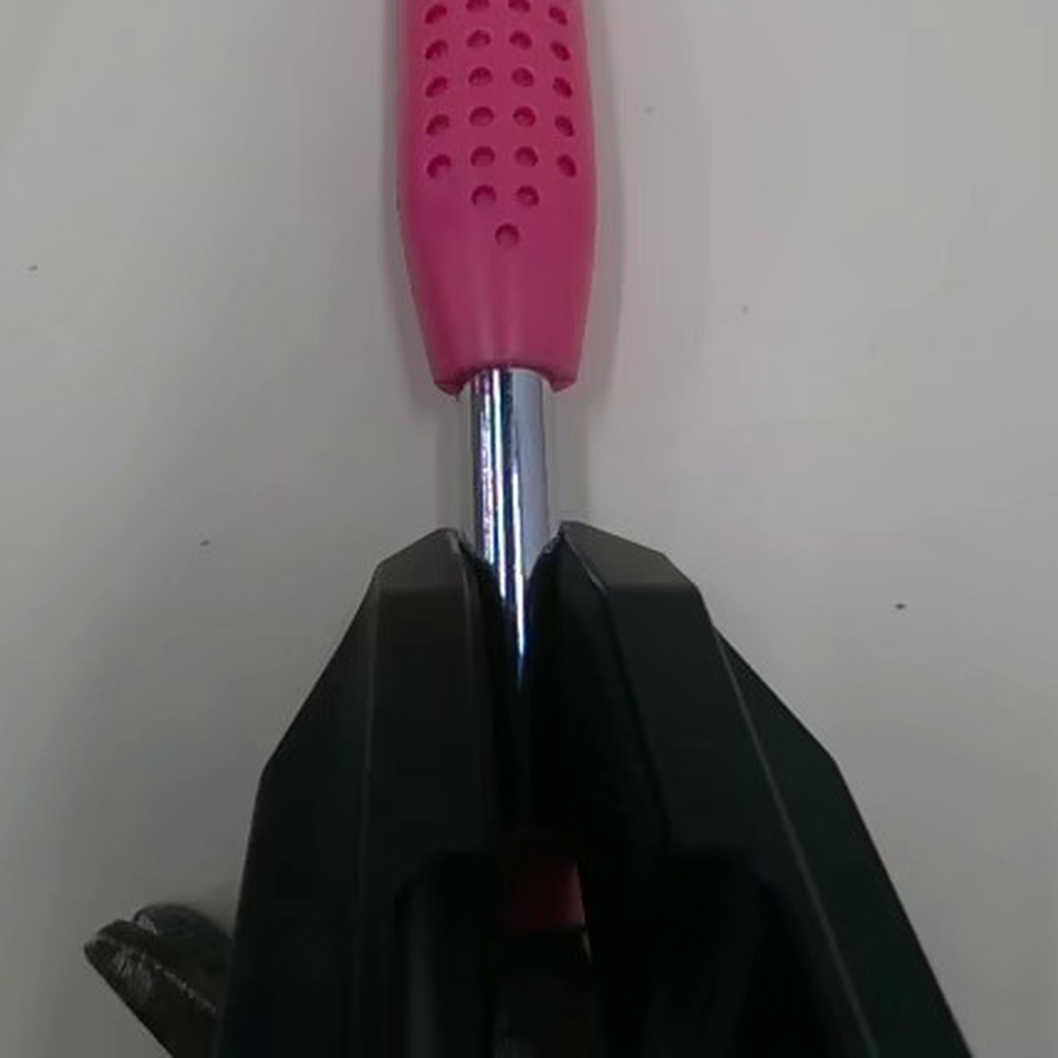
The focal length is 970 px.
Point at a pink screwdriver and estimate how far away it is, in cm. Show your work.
Position in the image: (496, 115)
Opposite edges: (412, 273), (590, 273)
Apparent size = 590 - 412 = 178 px
Real size ≈ 1.9 cm
Distance from the camera = focal length · real size / apparent size = 970 · 1.9 / 178 = 10.4 cm
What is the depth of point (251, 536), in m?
0.101
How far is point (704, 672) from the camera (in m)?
0.068
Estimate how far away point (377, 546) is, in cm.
10.0
